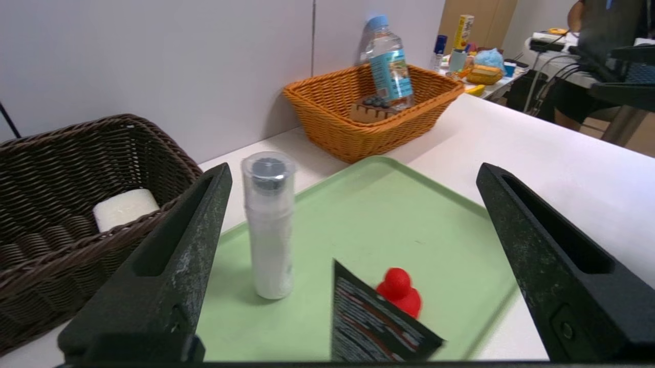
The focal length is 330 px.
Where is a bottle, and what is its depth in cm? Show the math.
Position in the image: (385, 52)
Edges: (371, 67), (404, 59)
Span in pixels = √((404 - 371)² + (67 - 59)²) = 34 px
Real span ≈ 5.8 cm
Depth = focal length × real span / span in pixels = 330 × 5.8 / 34 = 56.3 cm
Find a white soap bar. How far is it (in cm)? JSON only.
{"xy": [119, 210], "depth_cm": 35.8}
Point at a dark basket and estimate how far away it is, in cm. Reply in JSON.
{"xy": [69, 166], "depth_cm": 37.0}
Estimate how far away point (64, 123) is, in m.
0.362
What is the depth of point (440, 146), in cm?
56.7
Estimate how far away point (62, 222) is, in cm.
37.9
